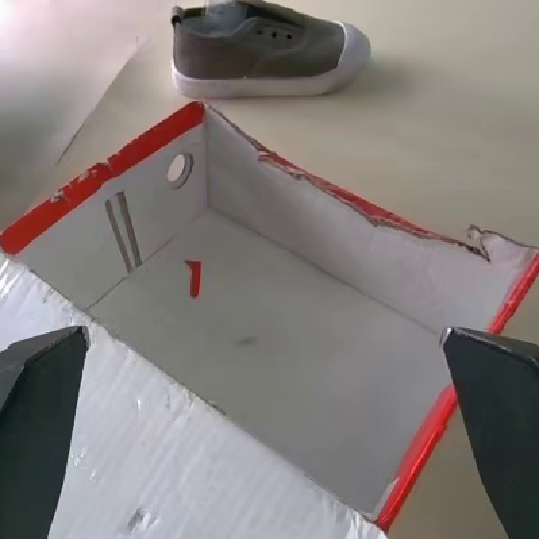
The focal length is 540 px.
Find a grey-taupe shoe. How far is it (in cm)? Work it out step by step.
Position in the image: (239, 47)
Edge pixels: (174, 49), (368, 44)
Apparent size = sqrt((368 - 174)^2 + (49 - 44)^2) = 194 px
True size: about 15.8 cm
Distance = focal length * true size / apparent size = 540 * 15.8 / 194 = 44.0 cm
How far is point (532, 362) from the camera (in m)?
0.078
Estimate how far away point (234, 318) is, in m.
0.300
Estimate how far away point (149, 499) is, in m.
0.175
